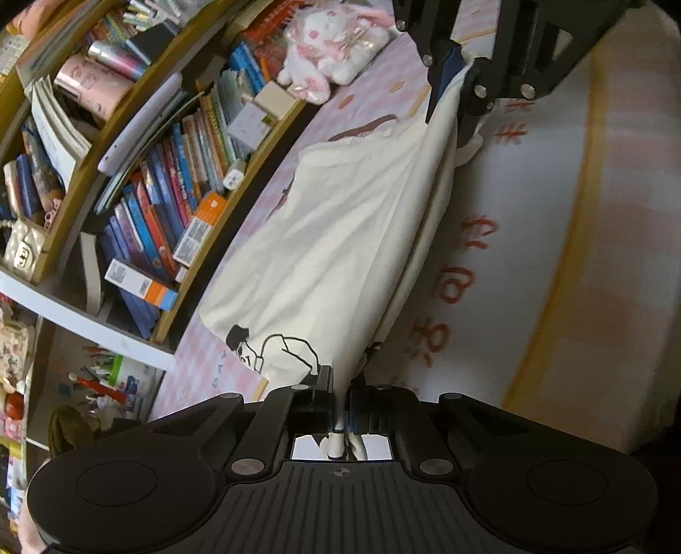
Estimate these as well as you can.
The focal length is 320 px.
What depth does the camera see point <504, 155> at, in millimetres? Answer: About 189mm from the camera.
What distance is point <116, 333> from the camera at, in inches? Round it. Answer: The depth is 19in.
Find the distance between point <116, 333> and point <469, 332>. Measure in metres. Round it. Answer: Just about 0.59m.
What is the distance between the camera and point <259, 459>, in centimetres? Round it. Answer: Close to 6cm.
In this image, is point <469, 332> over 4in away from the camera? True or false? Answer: true
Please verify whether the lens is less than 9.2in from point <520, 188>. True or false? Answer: true
